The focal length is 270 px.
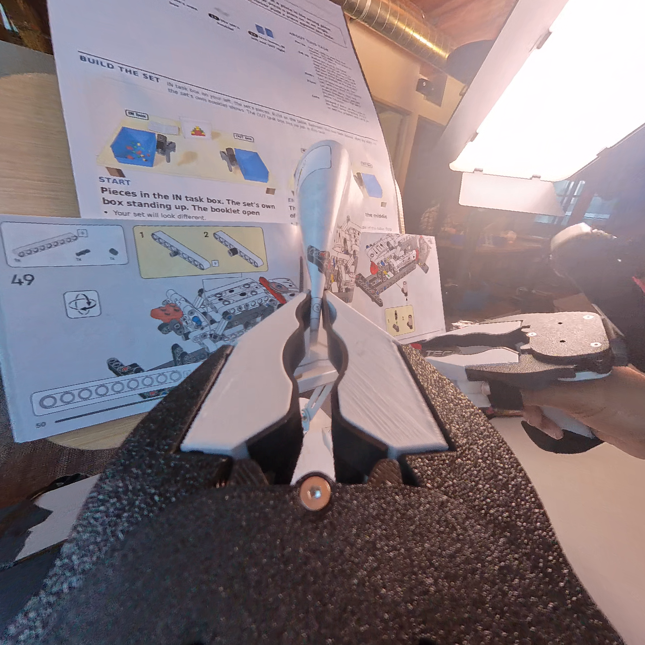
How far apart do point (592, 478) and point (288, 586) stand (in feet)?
1.717

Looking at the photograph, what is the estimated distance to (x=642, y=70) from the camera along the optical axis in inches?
11.84

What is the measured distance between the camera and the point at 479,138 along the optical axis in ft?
1.326

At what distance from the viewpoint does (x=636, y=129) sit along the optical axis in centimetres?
36.7

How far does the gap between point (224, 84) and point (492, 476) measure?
0.305m

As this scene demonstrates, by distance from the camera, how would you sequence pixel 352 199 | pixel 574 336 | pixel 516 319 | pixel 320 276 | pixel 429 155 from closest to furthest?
pixel 320 276 → pixel 352 199 → pixel 574 336 → pixel 516 319 → pixel 429 155

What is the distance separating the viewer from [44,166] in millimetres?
160

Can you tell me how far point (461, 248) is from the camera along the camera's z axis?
1.828ft

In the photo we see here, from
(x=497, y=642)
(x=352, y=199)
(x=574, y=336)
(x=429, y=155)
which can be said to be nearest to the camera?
(x=497, y=642)

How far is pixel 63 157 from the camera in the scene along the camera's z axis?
165mm

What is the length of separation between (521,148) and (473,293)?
276mm

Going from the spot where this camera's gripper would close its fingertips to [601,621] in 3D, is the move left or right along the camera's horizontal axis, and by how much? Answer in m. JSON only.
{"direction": "right", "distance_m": 0.043}

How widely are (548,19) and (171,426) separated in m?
0.448

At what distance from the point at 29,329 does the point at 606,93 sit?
608 millimetres

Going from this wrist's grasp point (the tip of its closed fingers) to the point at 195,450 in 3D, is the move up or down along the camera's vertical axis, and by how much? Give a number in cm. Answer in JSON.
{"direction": "down", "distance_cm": 4.5}

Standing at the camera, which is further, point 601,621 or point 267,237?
point 267,237

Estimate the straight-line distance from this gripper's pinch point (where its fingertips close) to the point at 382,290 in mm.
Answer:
152

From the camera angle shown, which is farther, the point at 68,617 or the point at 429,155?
the point at 429,155

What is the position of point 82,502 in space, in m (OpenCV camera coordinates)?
(-0.245, 0.184, 0.277)

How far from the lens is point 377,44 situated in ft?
10.502

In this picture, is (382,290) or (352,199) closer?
(352,199)

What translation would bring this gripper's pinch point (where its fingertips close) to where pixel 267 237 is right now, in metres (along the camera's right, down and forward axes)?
(-0.045, -0.056, 0.071)

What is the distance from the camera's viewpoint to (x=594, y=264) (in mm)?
179

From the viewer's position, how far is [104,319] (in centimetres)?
16.9

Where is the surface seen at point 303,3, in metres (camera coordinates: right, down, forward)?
(-0.021, -0.352, 0.299)

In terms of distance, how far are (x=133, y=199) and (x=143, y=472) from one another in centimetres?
19.0

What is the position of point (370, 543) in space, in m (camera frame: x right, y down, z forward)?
(0.008, 0.037, 0.046)
